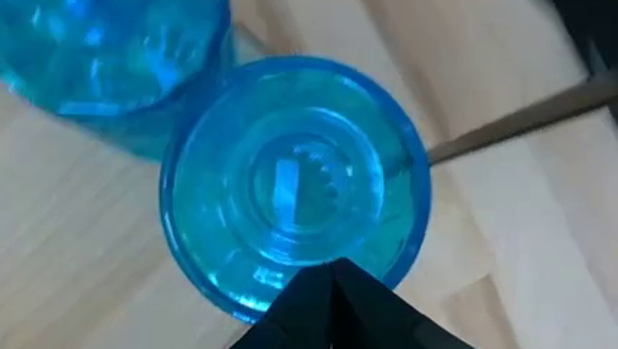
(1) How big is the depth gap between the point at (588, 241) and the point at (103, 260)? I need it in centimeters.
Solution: The point at (588, 241) is farther by 7.0 centimeters.
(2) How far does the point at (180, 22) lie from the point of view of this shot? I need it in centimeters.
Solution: 11.0 centimeters, roughly.
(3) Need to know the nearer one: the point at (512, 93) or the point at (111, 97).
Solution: Looks like the point at (111, 97).
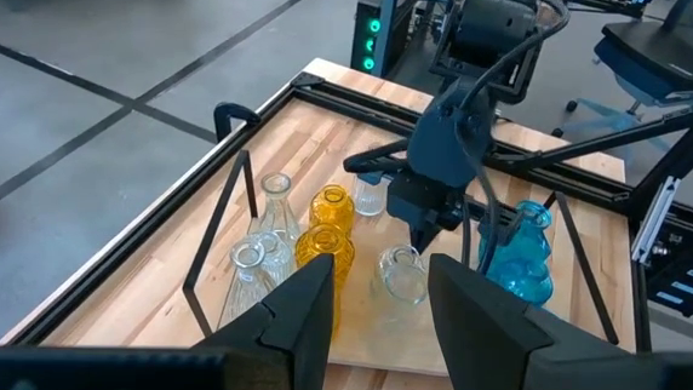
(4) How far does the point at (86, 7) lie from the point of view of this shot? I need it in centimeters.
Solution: 285.4 centimeters, roughly.
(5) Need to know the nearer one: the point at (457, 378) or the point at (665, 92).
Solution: Looks like the point at (457, 378).
